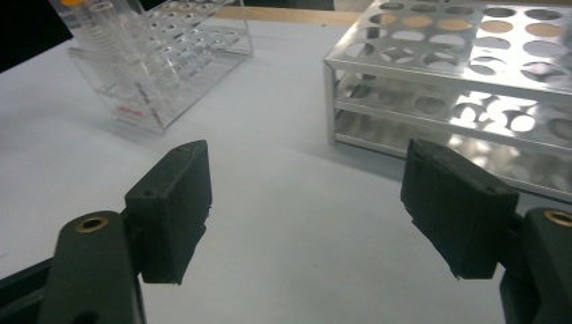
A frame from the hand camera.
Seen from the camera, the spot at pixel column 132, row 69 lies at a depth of 22.6 centimeters.
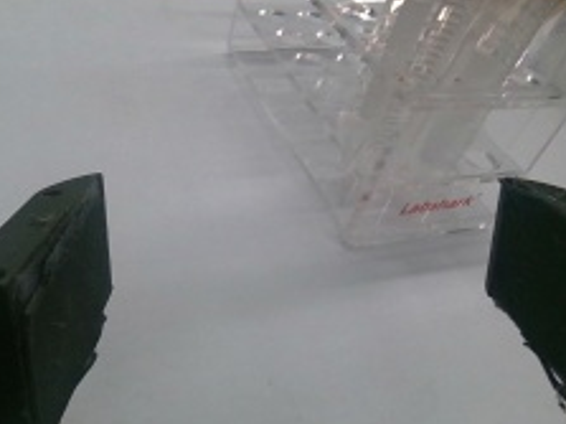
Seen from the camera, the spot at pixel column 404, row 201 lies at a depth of 21.9 centimeters.
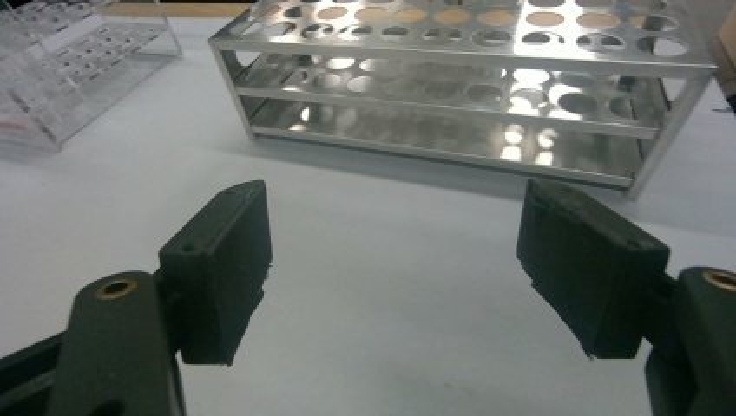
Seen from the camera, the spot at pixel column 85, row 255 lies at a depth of 21.0 centimeters.
